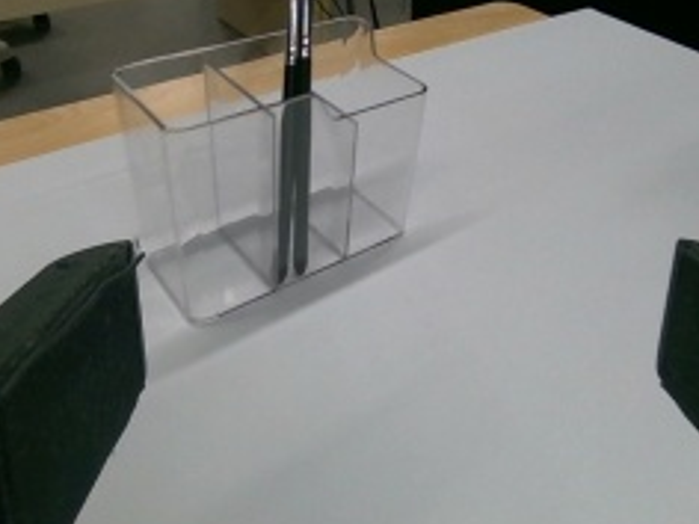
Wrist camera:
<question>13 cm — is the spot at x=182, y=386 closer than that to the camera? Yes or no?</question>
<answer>No</answer>
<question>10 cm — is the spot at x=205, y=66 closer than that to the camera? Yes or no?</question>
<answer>No</answer>
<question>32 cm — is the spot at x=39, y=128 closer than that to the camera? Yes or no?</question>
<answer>No</answer>
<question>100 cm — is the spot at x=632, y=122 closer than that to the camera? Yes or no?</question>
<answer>Yes</answer>
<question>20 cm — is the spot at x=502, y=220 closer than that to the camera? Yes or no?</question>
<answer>No</answer>
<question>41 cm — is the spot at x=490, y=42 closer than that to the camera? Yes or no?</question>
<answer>No</answer>
